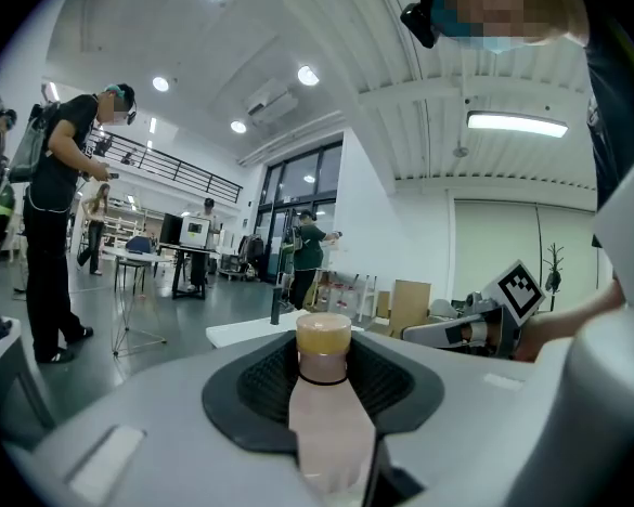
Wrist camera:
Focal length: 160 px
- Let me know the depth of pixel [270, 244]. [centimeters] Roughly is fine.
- The depth is 500cm.
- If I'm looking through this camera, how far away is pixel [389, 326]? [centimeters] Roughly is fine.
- It's about 251cm away.
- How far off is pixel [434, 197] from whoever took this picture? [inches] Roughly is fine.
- Approximately 95in.
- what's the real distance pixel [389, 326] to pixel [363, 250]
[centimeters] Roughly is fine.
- I get 146cm.
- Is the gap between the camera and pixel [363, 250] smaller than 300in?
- Yes.
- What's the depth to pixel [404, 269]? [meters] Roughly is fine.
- Pixel [404, 269] sits about 2.61m away.
